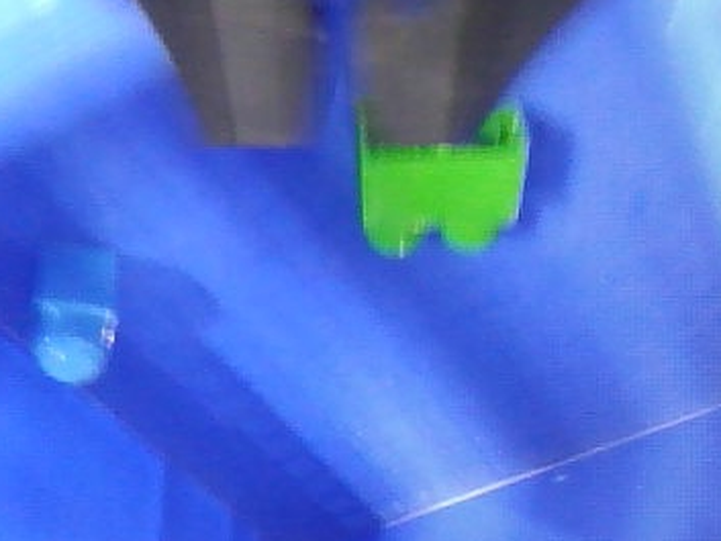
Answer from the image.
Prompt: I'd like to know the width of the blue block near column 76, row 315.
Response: approximately 3.1cm

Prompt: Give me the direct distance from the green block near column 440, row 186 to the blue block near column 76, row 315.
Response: approximately 15.6cm

